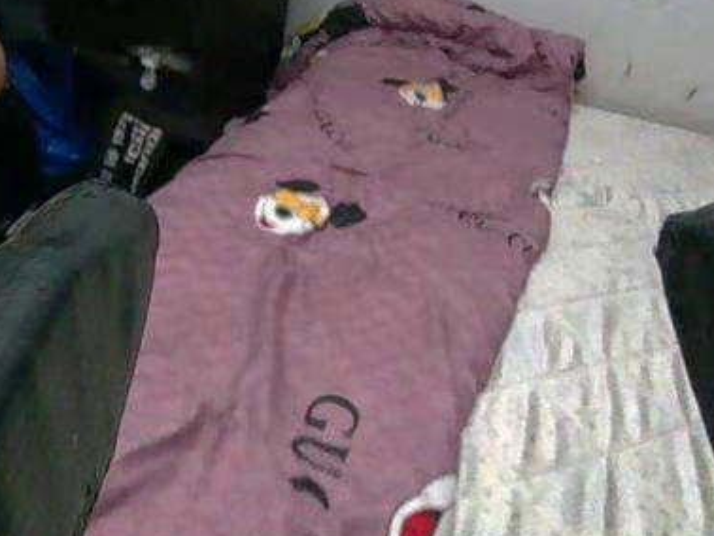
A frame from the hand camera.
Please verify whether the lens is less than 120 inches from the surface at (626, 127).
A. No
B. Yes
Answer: B
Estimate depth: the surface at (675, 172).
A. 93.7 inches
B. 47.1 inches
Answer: B
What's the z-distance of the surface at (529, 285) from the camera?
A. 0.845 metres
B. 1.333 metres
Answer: A
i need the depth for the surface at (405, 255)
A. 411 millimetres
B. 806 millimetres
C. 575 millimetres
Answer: B
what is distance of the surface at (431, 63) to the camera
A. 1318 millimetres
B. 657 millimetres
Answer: A
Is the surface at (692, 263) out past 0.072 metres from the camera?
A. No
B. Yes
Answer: B
